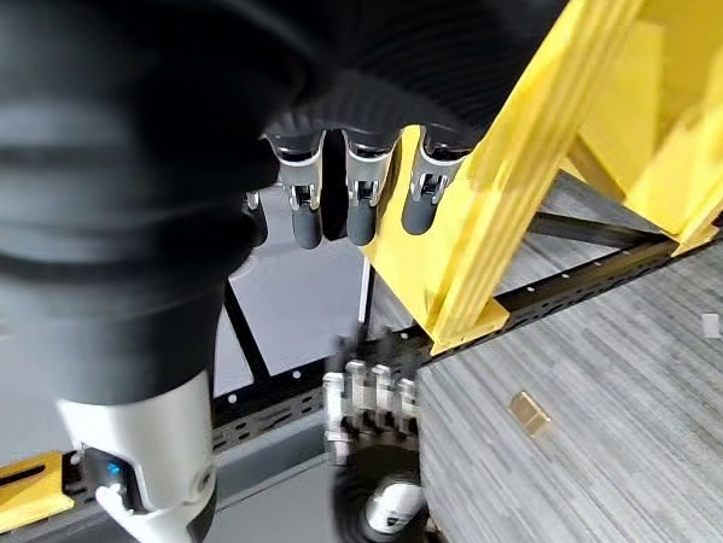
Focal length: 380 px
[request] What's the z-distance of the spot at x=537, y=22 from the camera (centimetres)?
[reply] 7.4
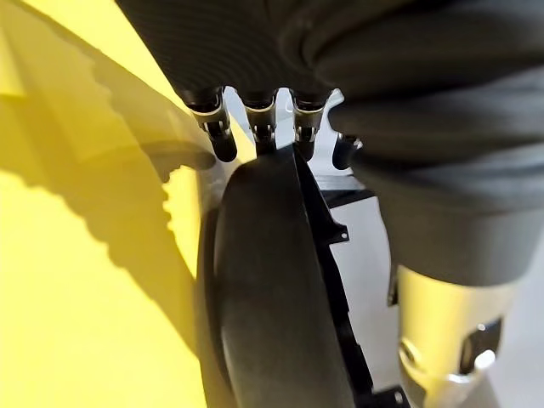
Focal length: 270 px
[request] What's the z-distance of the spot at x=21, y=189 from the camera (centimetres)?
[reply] 6.7
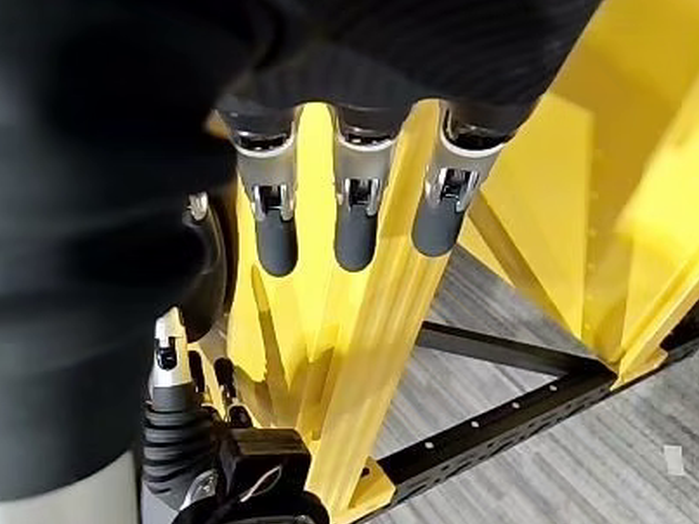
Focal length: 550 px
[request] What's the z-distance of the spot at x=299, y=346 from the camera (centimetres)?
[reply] 27.5
